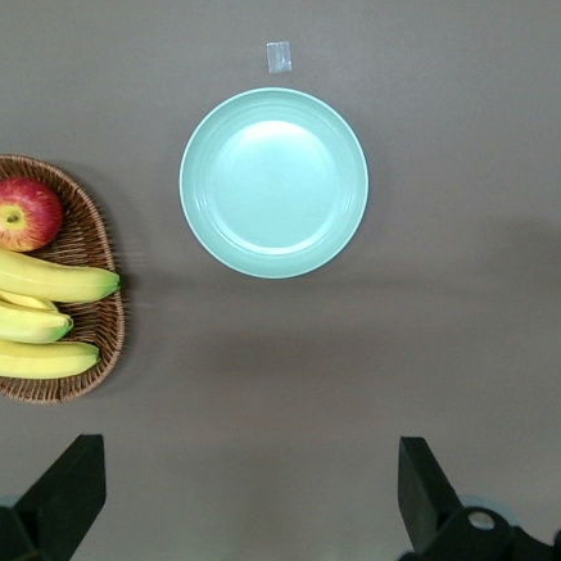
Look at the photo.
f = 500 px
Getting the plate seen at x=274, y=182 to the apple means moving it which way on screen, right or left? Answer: Left.
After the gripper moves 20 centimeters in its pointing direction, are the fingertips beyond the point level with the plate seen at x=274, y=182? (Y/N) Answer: N.
